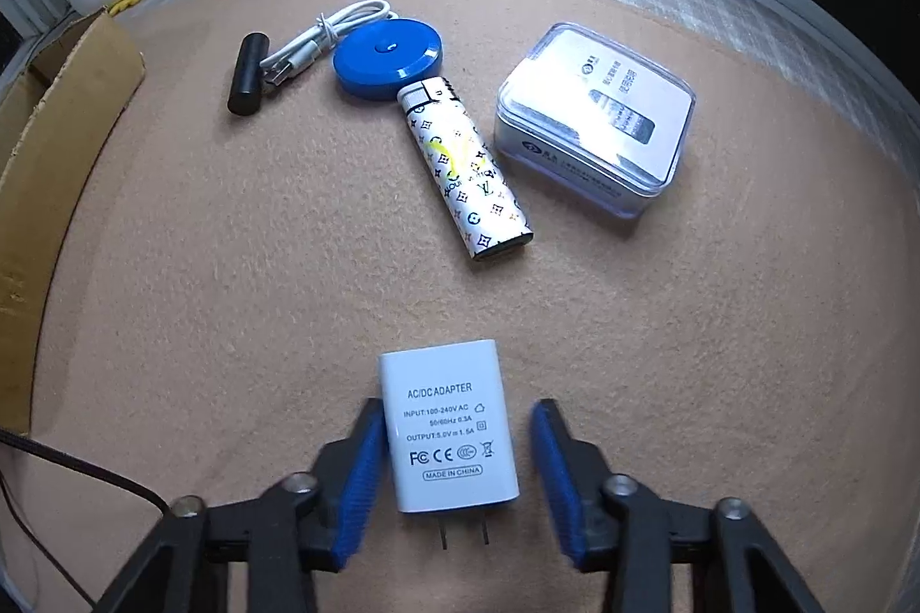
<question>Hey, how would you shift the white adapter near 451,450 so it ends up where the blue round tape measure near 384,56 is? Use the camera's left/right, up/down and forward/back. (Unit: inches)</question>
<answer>left 1.2 inches / up 6.0 inches / forward 1.7 inches</answer>
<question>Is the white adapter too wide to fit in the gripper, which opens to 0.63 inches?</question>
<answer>yes</answer>
